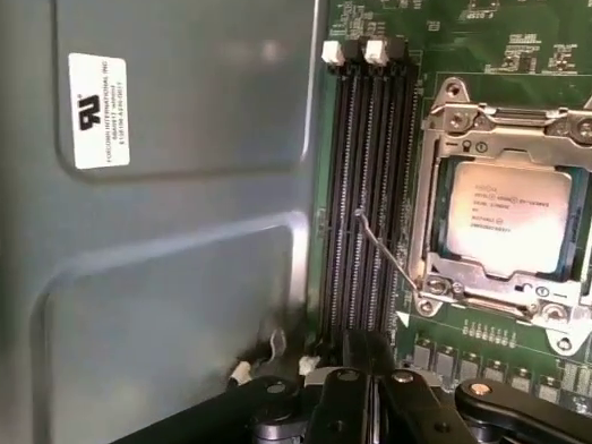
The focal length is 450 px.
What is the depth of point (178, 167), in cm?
14.8
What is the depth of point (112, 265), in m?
0.134
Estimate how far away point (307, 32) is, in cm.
19.9
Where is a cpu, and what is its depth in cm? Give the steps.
Pixel: (515, 215)
Edge pixels: (449, 211), (565, 229)
Size in the image = sqrt((565 - 449)^2 + (229 - 211)^2) = 117 px
Physical size ≈ 4.3 cm
Distance = focal length * physical size / size in the image = 450 * 4.3 / 117 = 16.5 cm
